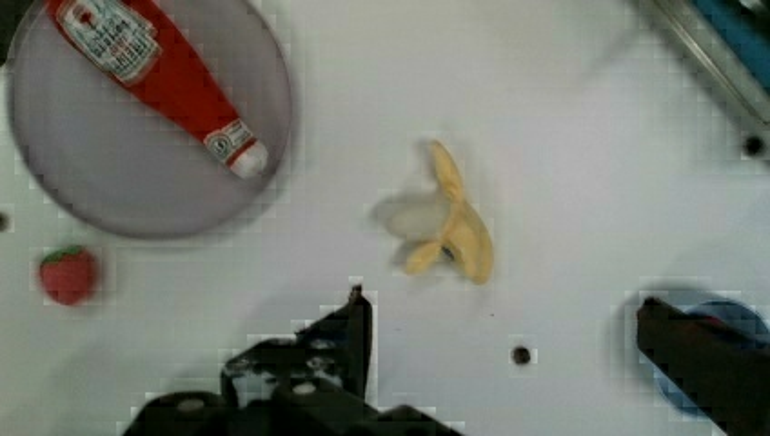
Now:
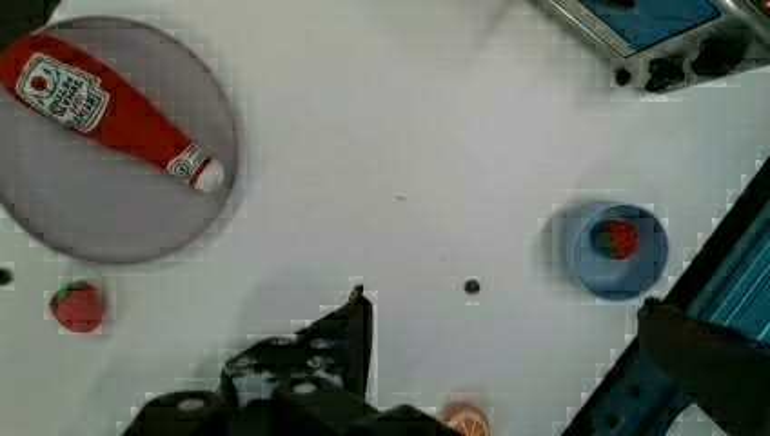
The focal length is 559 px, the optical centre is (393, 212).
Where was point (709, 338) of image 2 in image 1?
on the gripper
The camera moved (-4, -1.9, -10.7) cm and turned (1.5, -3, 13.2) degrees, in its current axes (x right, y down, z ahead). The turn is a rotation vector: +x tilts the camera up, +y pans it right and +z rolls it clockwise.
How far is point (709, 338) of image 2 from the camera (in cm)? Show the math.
In image 1: it moves with the camera, so can't triangulate
Depth: about 13.7 cm
